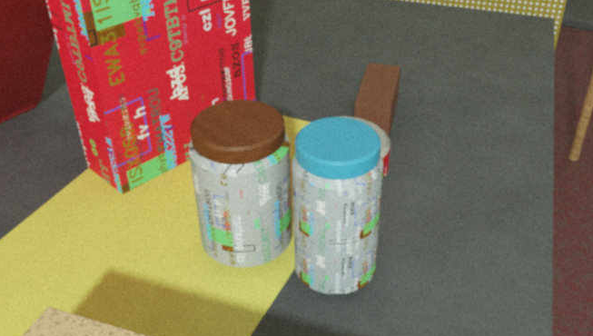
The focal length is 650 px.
The box at <149, 47> has a depth from the camera of 55.3 cm.
The nearer to the camera, of the jar at <336, 203> and the block at <379, 95>, is the jar.
The photo places the surface at <281, 47> at a depth of 84.3 cm.
Between the surface at <391, 175> and the surface at <287, 233>, the greater distance from the camera belongs to the surface at <391, 175>.
